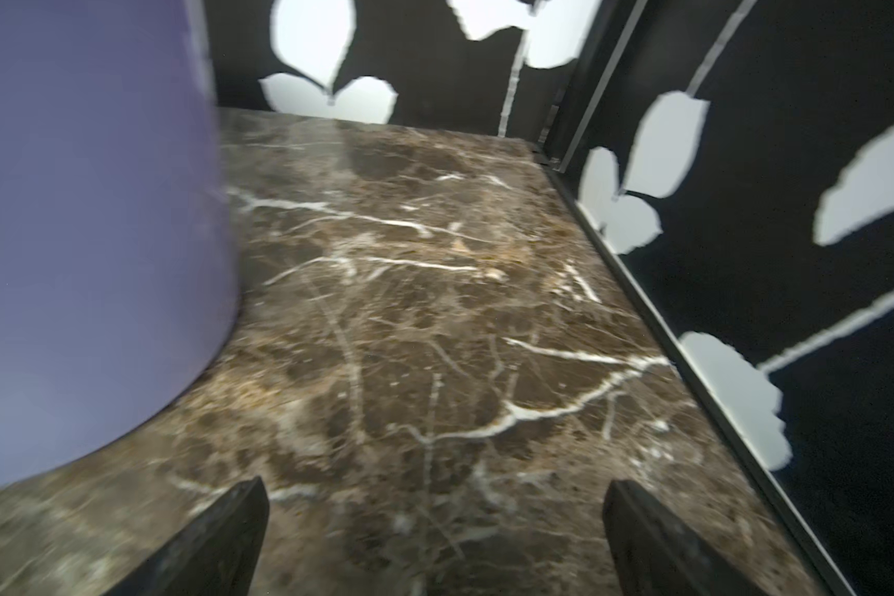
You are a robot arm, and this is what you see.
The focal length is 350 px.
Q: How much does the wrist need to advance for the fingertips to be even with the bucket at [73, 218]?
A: about 27 mm
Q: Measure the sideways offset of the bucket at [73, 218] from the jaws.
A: 96 mm left
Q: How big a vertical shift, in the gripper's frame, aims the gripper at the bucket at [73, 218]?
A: 64 mm up
